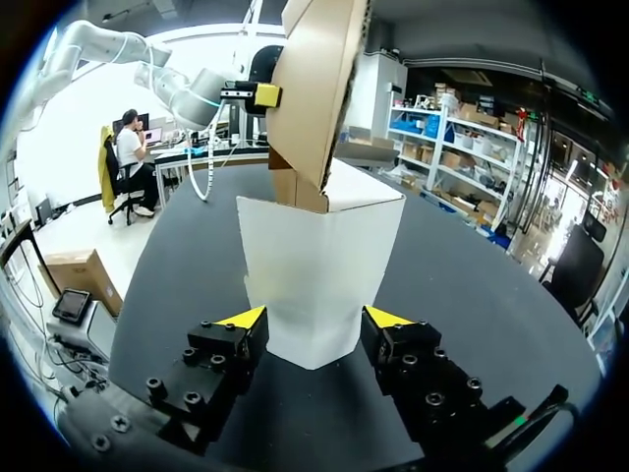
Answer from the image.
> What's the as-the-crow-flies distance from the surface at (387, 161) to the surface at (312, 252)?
approx. 2.59 m
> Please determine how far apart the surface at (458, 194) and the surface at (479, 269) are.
approx. 2.81 m
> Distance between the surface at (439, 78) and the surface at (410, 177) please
approx. 2.23 m
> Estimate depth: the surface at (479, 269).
approx. 0.28 m
